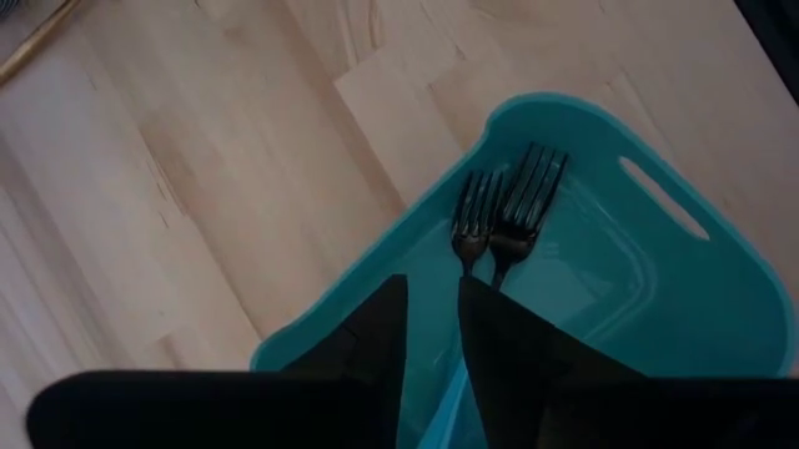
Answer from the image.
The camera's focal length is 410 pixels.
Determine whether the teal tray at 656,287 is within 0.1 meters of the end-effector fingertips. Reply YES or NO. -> NO
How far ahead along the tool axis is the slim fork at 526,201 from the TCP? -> 0.114 meters along the approach axis.
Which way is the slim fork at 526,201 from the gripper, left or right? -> Hmm, right.
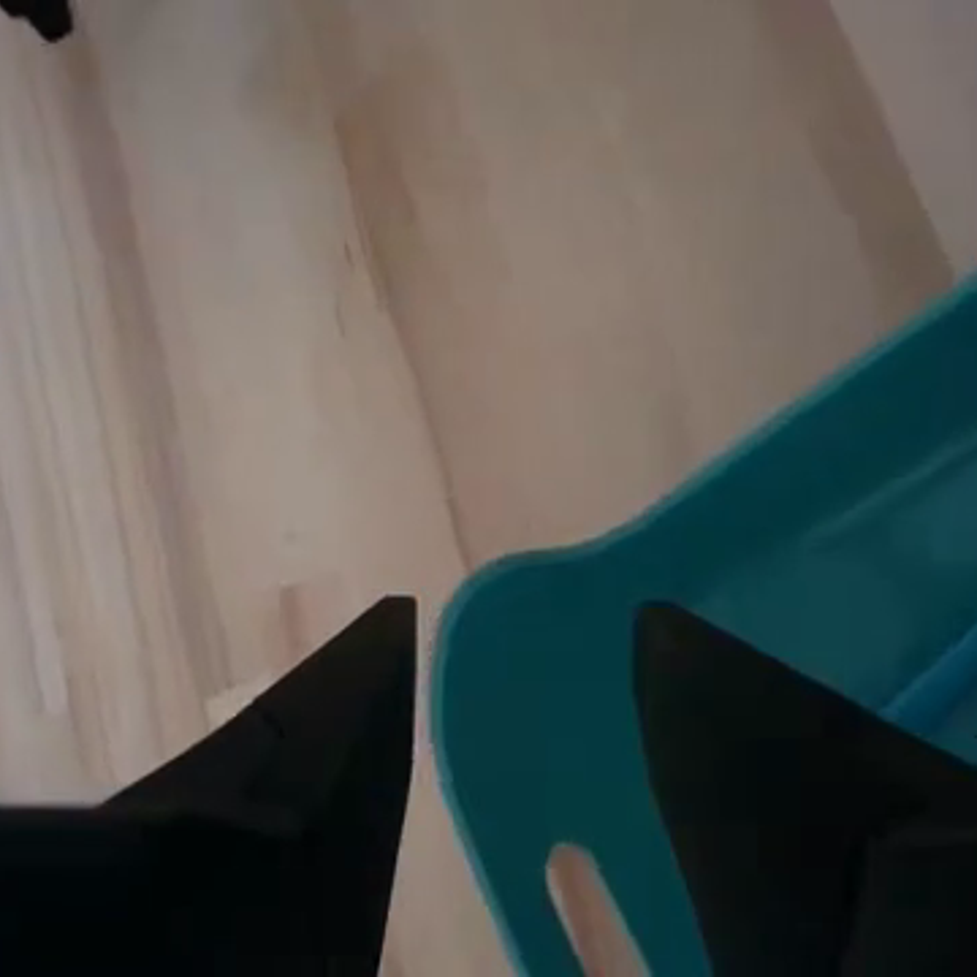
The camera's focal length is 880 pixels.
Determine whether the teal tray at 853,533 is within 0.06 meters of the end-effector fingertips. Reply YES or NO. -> NO
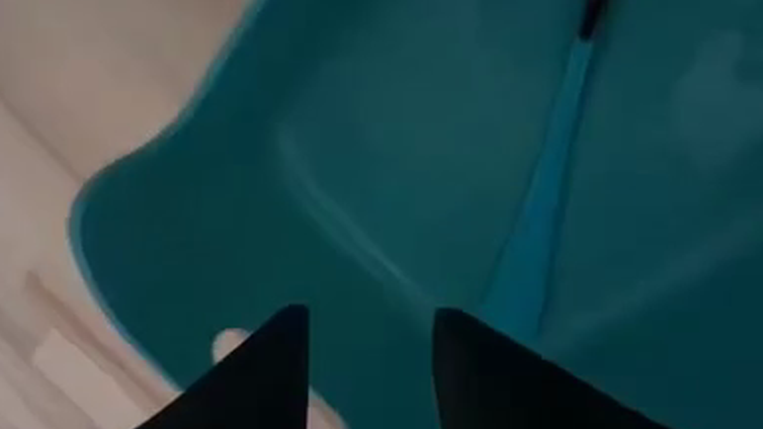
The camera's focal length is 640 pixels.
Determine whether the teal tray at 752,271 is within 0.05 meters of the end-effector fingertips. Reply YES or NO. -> NO
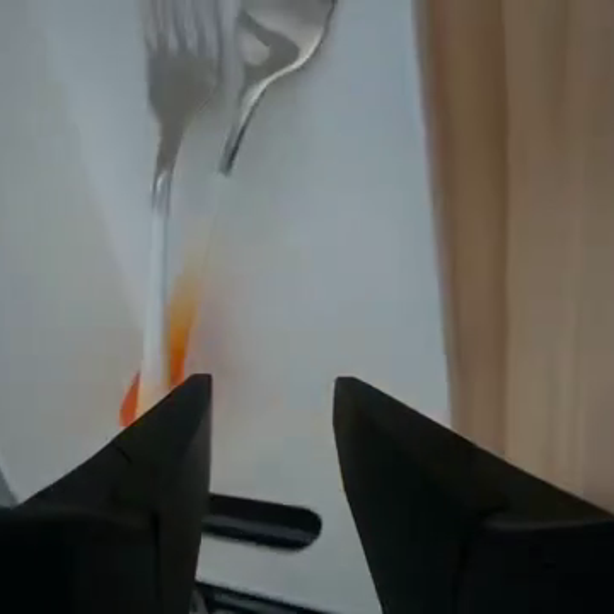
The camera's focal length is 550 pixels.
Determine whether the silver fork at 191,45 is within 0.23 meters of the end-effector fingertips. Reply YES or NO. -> YES
